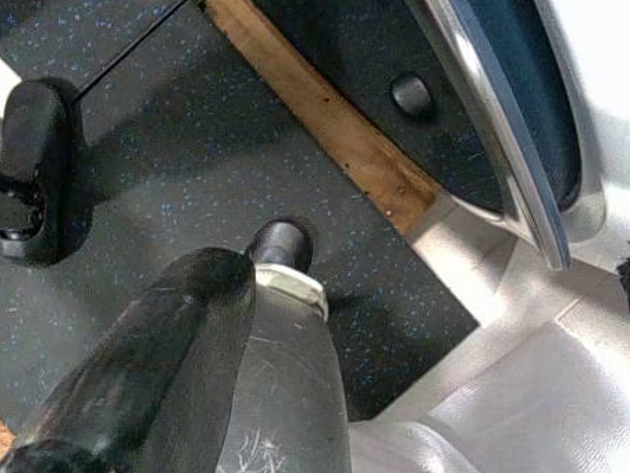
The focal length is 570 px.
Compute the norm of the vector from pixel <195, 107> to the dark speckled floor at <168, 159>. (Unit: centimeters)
I get 6.2 cm.
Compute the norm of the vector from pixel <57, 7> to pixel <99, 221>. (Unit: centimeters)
I get 22.5 cm.
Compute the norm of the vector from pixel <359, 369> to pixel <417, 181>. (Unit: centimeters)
I get 22.8 cm.
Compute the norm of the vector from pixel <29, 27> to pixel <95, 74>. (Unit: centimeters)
I get 7.9 cm.
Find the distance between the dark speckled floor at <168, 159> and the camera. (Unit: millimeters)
The dark speckled floor at <168, 159> sits about 618 mm away.
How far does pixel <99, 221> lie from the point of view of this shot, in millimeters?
Depth: 634 mm.
